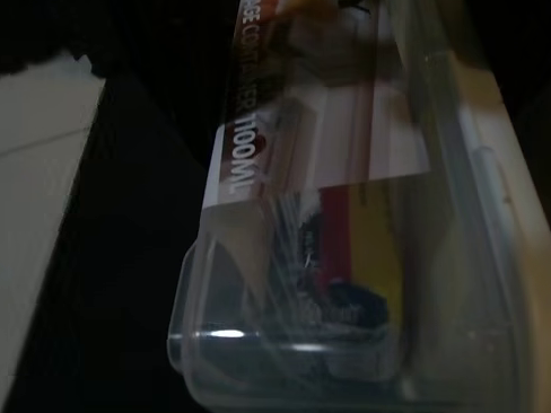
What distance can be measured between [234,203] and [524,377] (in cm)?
5.1

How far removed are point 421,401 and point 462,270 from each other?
0.022 metres

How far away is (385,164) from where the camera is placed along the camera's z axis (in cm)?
7.3

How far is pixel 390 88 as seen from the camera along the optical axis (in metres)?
0.080

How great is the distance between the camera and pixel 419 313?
0.238 ft

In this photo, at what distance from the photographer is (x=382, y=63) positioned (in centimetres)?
8.5

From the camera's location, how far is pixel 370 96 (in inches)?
3.15

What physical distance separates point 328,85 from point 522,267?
1.78 inches

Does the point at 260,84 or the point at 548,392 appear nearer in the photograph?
the point at 548,392

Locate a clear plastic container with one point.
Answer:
[365,280]

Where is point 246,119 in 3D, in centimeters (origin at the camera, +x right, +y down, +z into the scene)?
(-0.5, -1.6, 8.2)

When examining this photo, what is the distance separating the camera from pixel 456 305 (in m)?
0.070

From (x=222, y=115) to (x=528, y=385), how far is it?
0.066 metres

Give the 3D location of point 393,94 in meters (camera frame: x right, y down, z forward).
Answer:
(0.021, -0.020, 0.079)

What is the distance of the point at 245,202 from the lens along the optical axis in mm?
76

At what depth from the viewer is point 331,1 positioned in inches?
3.90
